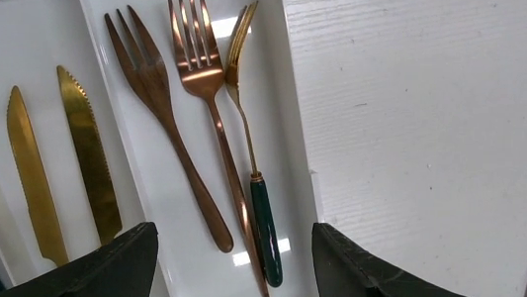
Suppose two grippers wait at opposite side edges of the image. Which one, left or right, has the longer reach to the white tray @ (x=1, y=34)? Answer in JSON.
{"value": "right"}
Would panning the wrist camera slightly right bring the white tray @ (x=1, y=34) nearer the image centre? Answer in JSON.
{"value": "no"}
